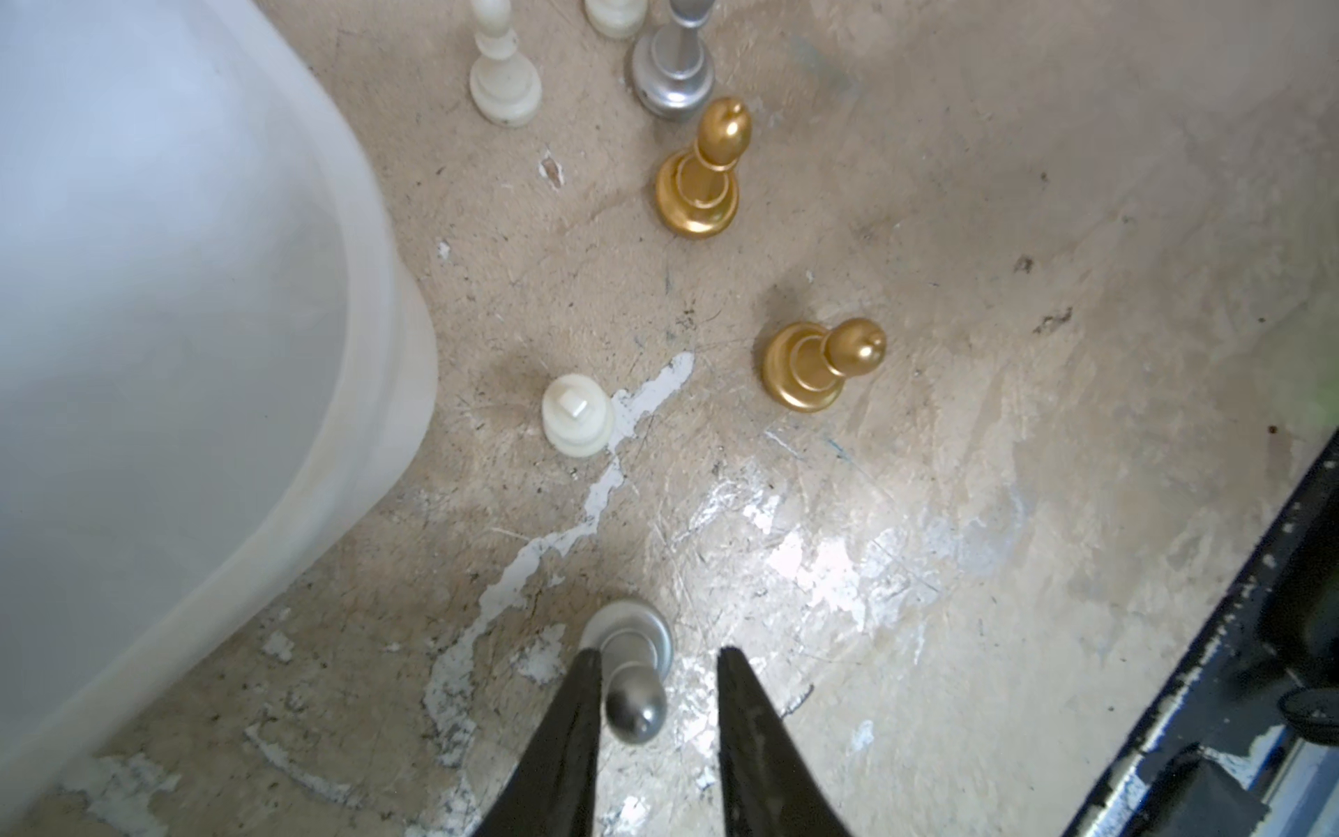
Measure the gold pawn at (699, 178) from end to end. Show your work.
True span ≈ 3.5 cm
Opposite edges: (688, 237), (714, 100)
Span in the image = √((714 - 688)² + (237 - 100)²) = 139 px
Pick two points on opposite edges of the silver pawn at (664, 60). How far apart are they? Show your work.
True span ≈ 2.4 cm
Opposite edges: (631, 60), (711, 60)
Span in the image = 711 - 631 = 80 px
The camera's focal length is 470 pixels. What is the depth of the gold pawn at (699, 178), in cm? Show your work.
Distance from the camera = focal length · true span / span in the image = 470 · 3.5 / 139 = 11.8 cm
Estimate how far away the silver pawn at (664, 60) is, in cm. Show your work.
Distance from the camera = focal length · true span / span in the image = 470 · 2.4 / 80 = 14.1 cm
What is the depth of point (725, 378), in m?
0.142
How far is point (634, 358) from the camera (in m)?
0.138
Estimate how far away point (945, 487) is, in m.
0.152
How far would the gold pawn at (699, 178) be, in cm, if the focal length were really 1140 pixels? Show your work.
Distance from the camera = focal length · true span / span in the image = 1140 · 3.5 / 139 = 28.7 cm
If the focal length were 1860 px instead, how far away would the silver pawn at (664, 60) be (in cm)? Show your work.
Distance from the camera = focal length · true span / span in the image = 1860 · 2.4 / 80 = 55.8 cm
